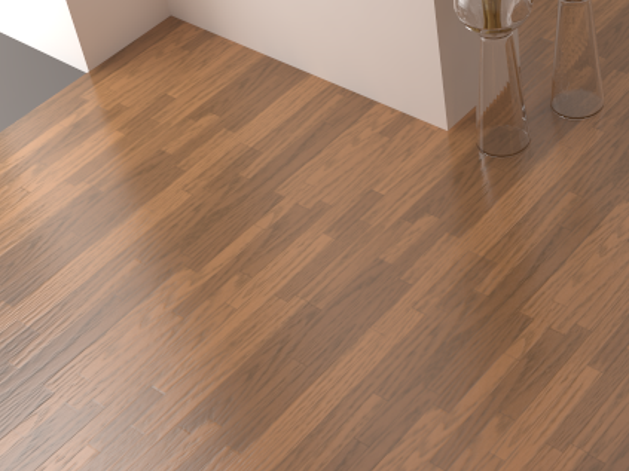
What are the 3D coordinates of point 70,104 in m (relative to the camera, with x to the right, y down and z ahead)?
(-0.72, -0.39, 3.97)

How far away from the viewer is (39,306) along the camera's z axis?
3366 millimetres

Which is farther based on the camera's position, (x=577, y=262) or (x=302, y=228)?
(x=302, y=228)

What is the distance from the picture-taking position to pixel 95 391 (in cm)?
313

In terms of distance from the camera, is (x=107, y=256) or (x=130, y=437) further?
(x=107, y=256)

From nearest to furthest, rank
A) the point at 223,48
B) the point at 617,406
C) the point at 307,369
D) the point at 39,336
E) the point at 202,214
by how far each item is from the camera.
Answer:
1. the point at 617,406
2. the point at 307,369
3. the point at 39,336
4. the point at 202,214
5. the point at 223,48

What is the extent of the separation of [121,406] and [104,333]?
243mm

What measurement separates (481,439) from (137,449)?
761mm

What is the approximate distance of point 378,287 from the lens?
323 centimetres

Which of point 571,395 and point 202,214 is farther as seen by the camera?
point 202,214

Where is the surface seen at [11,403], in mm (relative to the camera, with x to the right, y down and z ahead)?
(-699, 387, 3146)

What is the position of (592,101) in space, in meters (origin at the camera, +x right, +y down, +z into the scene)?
(0.76, -0.36, 3.55)

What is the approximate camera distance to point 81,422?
3072 mm

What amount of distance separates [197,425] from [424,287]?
0.64 m

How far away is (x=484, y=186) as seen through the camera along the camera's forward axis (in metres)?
3.44

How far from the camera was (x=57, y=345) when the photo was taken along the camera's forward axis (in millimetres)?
3260

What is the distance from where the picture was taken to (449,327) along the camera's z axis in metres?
3.10

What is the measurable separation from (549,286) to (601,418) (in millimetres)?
413

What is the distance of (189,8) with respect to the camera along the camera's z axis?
415cm

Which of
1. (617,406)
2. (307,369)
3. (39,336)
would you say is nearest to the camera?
(617,406)

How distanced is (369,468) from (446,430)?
190mm

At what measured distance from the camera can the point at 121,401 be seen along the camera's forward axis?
3.10 meters

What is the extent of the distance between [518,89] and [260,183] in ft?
2.42
